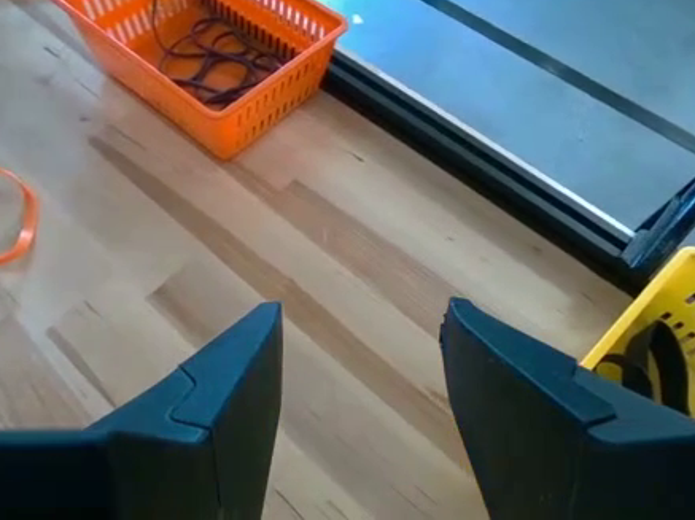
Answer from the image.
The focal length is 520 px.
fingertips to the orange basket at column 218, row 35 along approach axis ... 300mm
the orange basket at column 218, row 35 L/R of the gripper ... left
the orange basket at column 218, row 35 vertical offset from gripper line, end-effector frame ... 59mm up
